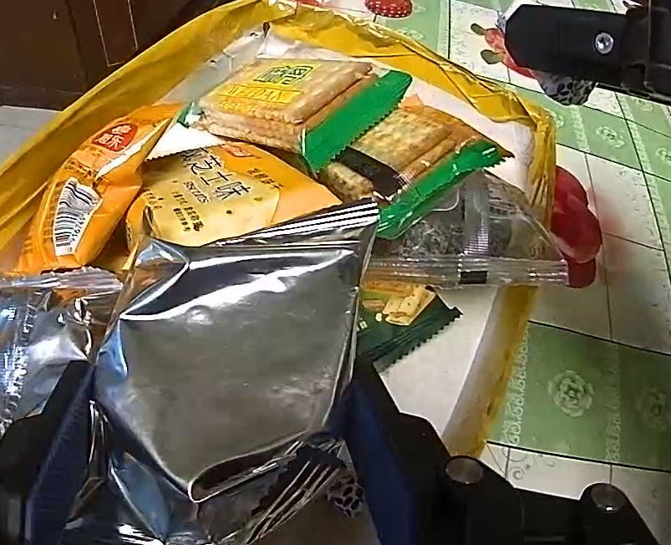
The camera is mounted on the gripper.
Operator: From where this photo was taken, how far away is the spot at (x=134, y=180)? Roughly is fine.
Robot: 17 centimetres.
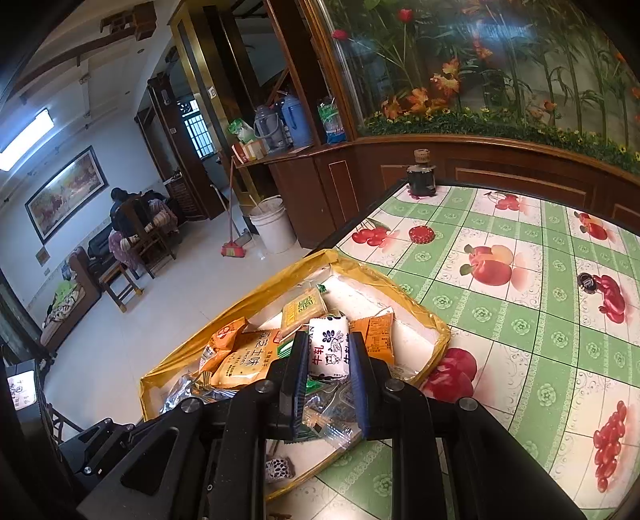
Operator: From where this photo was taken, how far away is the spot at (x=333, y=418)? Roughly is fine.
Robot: 15 centimetres.
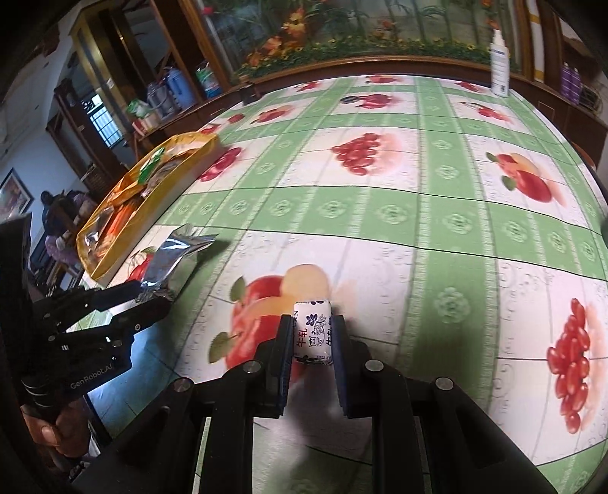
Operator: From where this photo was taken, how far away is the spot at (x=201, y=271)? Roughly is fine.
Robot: 19 centimetres.
